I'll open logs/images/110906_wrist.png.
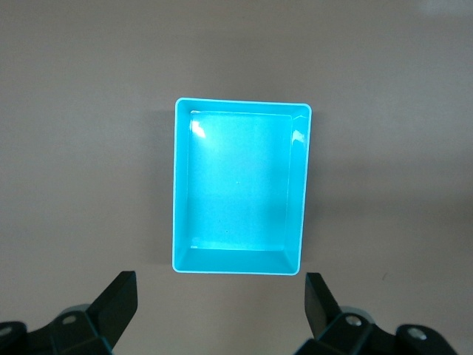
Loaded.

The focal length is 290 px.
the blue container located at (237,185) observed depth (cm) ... 62.3
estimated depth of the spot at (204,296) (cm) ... 65.3
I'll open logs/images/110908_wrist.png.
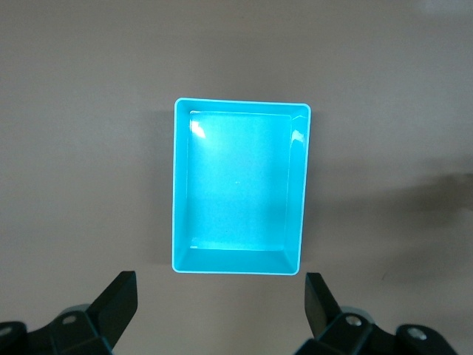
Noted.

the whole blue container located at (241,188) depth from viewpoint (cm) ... 62.5
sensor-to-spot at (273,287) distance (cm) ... 65.8
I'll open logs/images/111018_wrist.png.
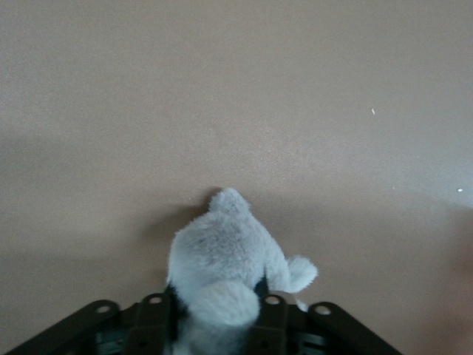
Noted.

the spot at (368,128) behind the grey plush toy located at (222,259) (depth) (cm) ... 9.3
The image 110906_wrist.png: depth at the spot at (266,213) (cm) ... 63.4
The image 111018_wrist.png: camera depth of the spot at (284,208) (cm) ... 20.2
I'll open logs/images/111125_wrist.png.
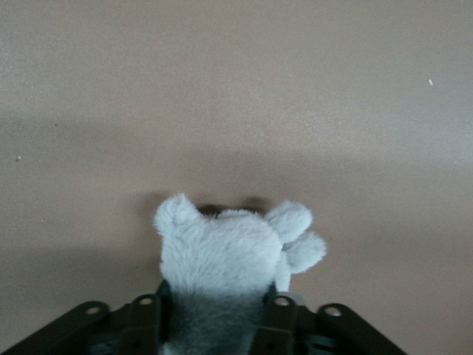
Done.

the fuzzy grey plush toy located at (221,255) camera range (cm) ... 12.7
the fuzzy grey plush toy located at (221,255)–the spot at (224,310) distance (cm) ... 2.3
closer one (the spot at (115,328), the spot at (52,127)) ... spot at (115,328)
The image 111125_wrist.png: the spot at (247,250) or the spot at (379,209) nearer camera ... spot at (247,250)
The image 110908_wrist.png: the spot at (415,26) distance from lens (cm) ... 59.8
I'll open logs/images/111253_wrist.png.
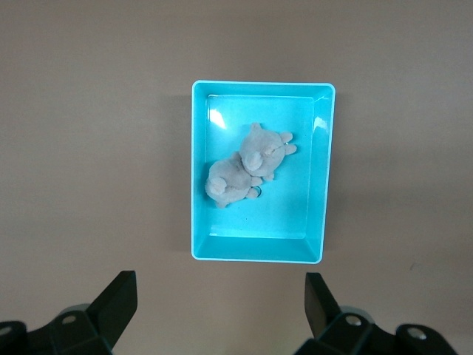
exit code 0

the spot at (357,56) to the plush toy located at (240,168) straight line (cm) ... 32.2
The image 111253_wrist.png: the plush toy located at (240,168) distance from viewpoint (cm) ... 55.0
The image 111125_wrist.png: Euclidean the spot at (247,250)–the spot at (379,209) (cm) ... 13.0
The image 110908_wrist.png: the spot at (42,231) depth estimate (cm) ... 61.8
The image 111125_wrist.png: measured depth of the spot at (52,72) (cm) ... 14.3
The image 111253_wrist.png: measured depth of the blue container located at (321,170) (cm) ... 53.6
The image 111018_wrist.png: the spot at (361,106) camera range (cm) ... 21.9
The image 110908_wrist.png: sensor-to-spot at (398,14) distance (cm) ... 59.4
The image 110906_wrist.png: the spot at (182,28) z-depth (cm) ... 57.9
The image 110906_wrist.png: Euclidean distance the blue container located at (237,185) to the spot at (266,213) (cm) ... 9.0
